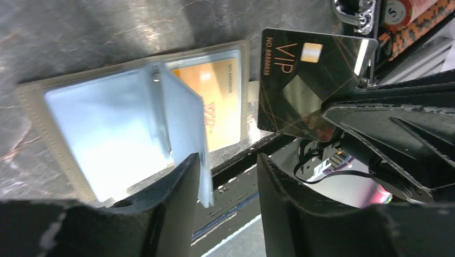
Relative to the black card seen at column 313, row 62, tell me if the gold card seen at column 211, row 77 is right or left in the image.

Left.

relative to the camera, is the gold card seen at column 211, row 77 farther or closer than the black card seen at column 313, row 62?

Farther.

